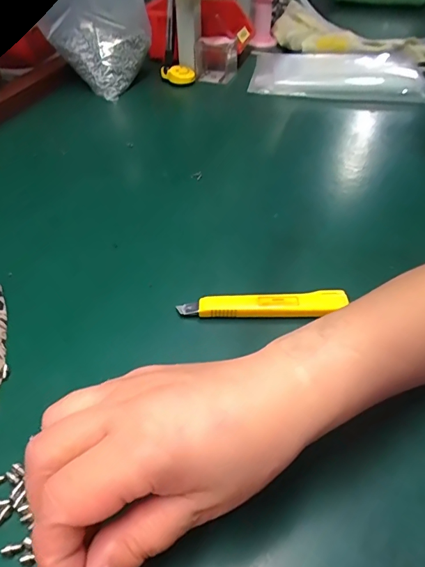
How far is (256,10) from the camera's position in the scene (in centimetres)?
85.5

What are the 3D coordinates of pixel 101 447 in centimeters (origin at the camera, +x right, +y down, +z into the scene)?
(-4.2, 6.2, 16.1)

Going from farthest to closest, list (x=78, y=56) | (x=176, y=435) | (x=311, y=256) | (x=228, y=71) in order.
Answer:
(x=311, y=256) > (x=228, y=71) > (x=78, y=56) > (x=176, y=435)

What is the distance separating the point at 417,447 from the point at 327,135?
560 millimetres

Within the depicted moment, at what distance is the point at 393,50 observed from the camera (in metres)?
0.768

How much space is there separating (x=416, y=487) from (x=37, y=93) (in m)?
0.688

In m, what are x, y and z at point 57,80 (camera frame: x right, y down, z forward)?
(-0.239, -0.314, 0.658)

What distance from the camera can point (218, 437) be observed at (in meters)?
0.167

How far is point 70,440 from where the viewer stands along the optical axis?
16.8cm

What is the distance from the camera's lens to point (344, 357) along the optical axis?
0.674ft

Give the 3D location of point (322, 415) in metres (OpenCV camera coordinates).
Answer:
(0.049, 0.060, 0.192)

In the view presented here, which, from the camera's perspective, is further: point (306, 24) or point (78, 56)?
point (306, 24)

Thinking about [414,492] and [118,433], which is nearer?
[118,433]

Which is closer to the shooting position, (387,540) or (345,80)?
(387,540)

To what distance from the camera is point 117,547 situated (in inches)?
6.53

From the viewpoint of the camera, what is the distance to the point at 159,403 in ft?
0.563

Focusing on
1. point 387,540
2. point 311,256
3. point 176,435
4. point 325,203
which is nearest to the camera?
point 176,435

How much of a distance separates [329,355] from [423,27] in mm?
1617

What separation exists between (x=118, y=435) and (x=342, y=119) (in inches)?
24.51

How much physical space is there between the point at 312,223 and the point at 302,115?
275 mm

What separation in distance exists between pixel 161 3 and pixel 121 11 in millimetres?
97

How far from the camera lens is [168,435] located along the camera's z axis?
0.527 ft

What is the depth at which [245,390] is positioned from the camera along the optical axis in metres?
0.188
